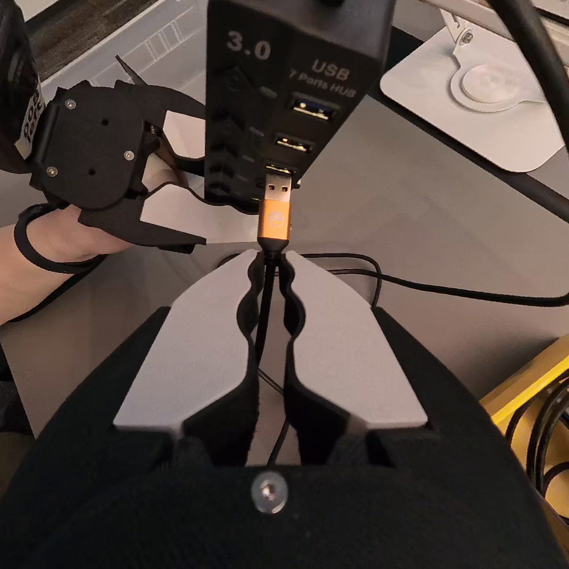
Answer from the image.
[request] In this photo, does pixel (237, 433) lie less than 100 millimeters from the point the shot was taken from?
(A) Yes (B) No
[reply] (A)
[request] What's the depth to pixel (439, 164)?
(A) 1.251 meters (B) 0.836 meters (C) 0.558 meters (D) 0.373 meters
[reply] (D)
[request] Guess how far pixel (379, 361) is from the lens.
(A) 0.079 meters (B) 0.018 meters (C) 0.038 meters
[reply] (A)
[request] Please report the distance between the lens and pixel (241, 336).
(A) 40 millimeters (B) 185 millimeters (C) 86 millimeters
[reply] (C)
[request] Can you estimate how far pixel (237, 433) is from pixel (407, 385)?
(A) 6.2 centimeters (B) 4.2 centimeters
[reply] (B)
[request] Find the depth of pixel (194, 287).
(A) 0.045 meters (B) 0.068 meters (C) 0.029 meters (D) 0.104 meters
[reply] (D)
